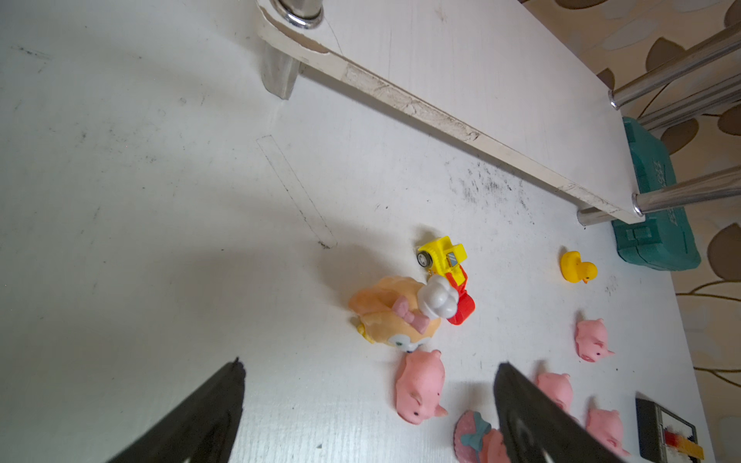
Is the separation between the pink bow at pixel column 413, row 316 and the tool tip below 100 millimetres?
Yes.
